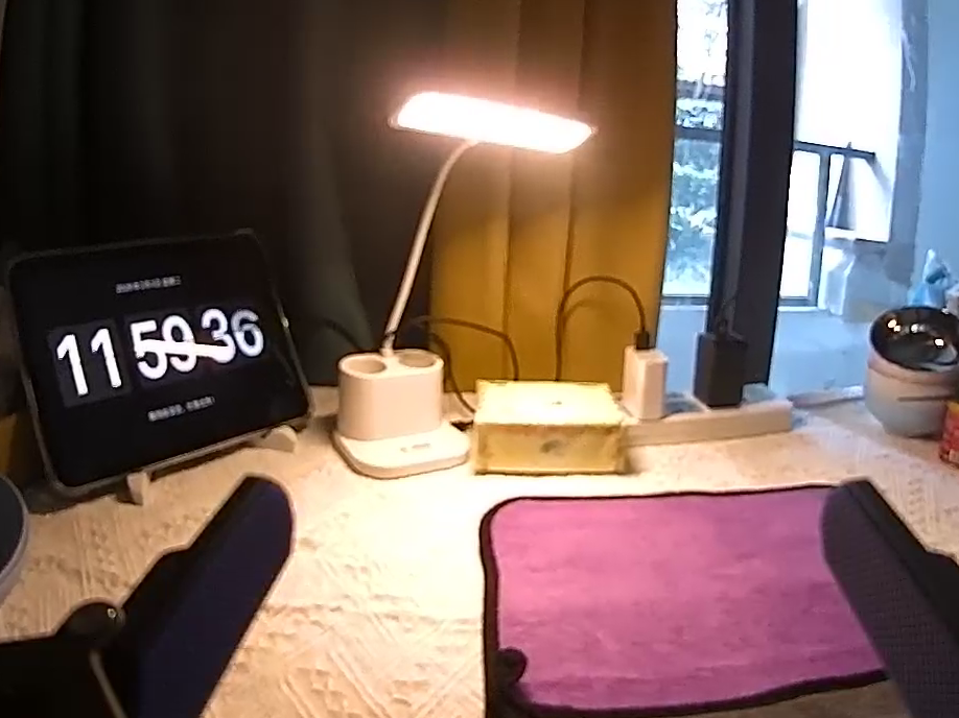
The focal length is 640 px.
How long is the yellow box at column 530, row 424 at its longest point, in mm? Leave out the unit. 119
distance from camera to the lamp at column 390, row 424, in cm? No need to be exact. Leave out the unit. 52
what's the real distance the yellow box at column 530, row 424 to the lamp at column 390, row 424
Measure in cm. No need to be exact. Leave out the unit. 12
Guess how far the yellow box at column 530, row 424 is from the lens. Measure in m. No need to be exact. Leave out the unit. 0.49
